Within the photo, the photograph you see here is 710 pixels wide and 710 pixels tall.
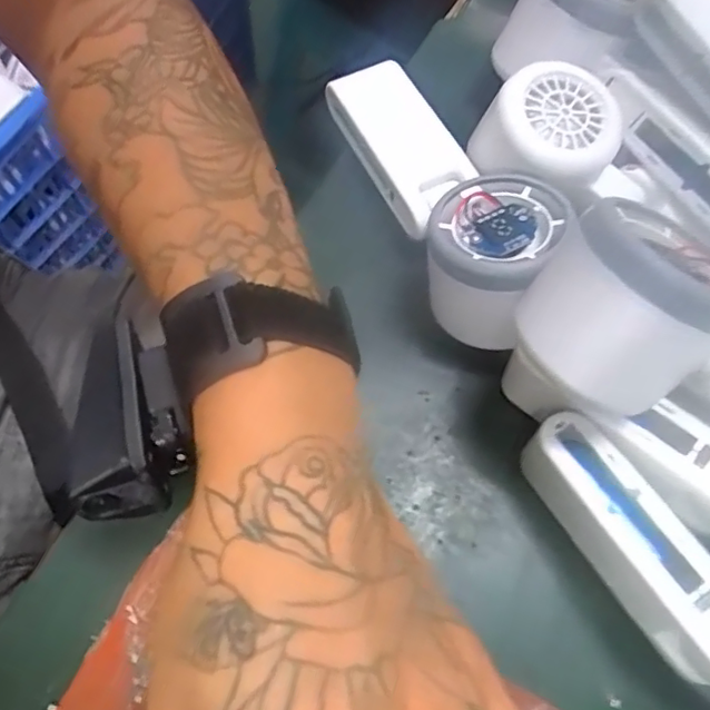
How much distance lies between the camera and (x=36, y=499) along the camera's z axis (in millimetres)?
382

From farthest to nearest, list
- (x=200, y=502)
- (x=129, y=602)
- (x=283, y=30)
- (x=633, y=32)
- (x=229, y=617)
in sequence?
(x=283, y=30)
(x=633, y=32)
(x=129, y=602)
(x=200, y=502)
(x=229, y=617)

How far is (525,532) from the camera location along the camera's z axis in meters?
0.266

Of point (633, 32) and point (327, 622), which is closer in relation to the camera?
point (327, 622)

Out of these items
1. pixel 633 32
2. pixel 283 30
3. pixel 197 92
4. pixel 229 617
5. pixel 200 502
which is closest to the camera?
pixel 229 617

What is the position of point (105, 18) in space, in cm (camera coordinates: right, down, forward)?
(-9.9, -13.4, 24.7)

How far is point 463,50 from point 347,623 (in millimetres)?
307

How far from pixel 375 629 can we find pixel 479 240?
0.156 m

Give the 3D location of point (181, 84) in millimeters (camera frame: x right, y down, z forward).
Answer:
(-67, -105, 243)

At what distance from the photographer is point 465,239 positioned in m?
0.257

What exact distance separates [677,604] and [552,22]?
0.256 meters

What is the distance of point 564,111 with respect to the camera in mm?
274

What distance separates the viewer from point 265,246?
0.711ft

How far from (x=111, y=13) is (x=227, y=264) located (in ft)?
0.409

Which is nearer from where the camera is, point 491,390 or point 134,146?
point 134,146

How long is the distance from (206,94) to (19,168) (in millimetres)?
627

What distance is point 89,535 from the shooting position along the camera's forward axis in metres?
0.265

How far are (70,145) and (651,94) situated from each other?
0.823 ft

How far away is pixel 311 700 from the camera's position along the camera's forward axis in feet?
0.487

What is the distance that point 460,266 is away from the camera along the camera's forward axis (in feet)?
0.811

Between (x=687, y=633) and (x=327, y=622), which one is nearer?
(x=327, y=622)

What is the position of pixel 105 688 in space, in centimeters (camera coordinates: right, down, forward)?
(-7.9, 10.6, 20.3)

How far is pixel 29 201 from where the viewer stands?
0.809 m
